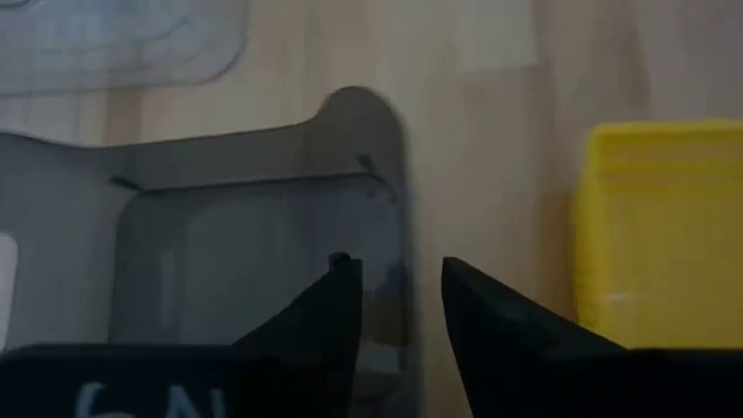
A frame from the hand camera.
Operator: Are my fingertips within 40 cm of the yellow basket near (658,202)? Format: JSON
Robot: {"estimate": true}
